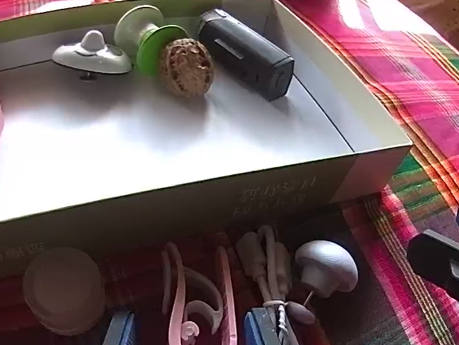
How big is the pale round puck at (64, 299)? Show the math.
Real size ≈ 3.0 cm
Edges: (55, 247), (71, 334)
Size in pixels = √((71 − 55)² + (334 − 247)²) = 88 px
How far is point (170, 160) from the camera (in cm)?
17.7
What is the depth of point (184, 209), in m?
0.14
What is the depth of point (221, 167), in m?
0.18
